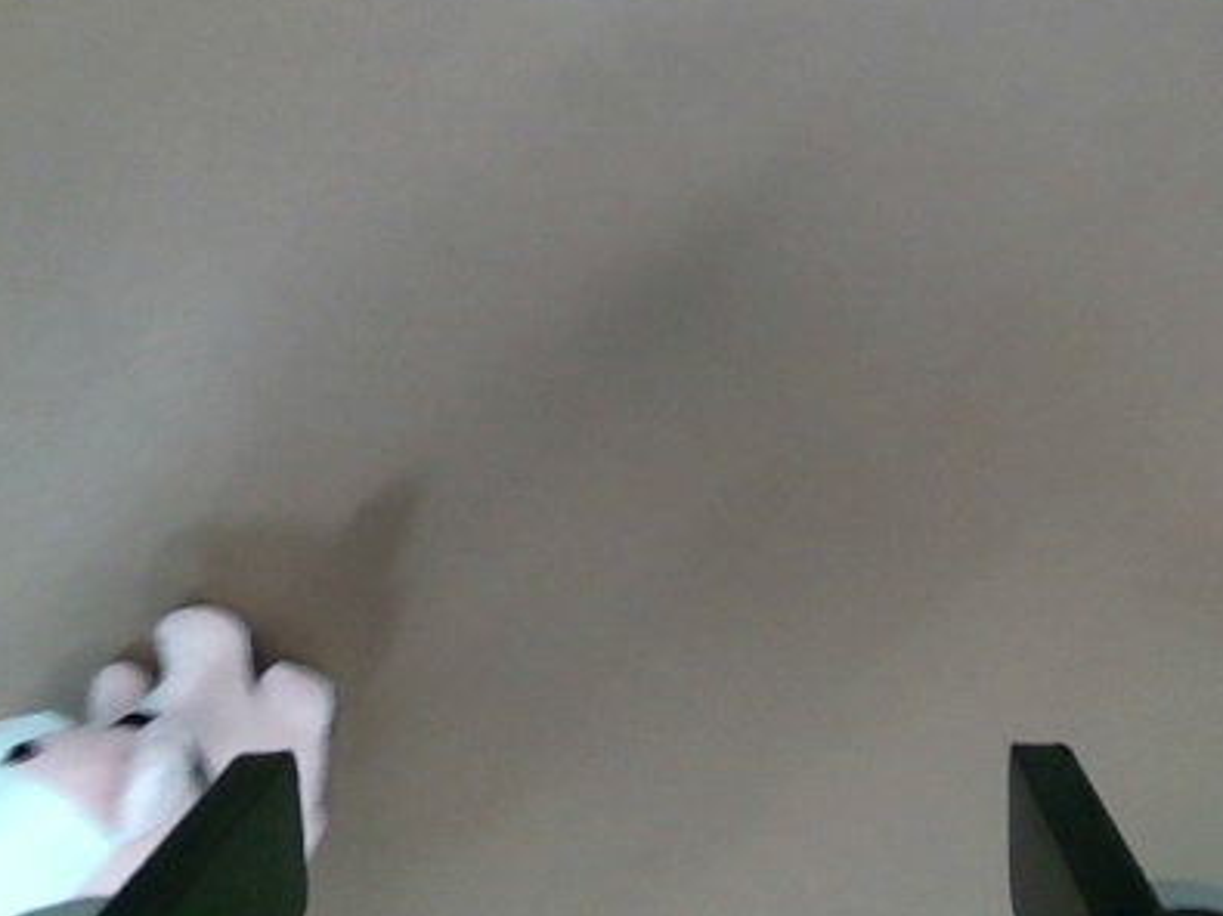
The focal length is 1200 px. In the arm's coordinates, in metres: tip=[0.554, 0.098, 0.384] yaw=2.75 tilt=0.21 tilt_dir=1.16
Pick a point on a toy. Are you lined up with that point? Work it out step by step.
Toy: pixel (41, 806)
Spot straight below the gripper: (703, 186)
Offset right in the picture ≈ -0.257 m
Offset up in the picture ≈ -0.209 m
Picture right, in the arm's axes = (cos(yaw), sin(yaw)) = (cos(2.75), sin(2.75)) = (-0.924, 0.382)
Picture up, in the arm's axes = (-sin(yaw), cos(yaw)) = (-0.382, -0.924)
Move = offset right × picture right + offset up × picture up = -0.257 × (-0.924, 0.382) + (-0.209) × (-0.382, -0.924) = (0.317, 0.095) m
Goal = tip + move = (0.554, 0.098) + (0.317, 0.095) = (0.871, 0.193) m
Distance to move = √(0.317² + 0.095²) = 0.331 m
Lined up (within 0.02 m)? 0.331 ≥ 0.02, so no
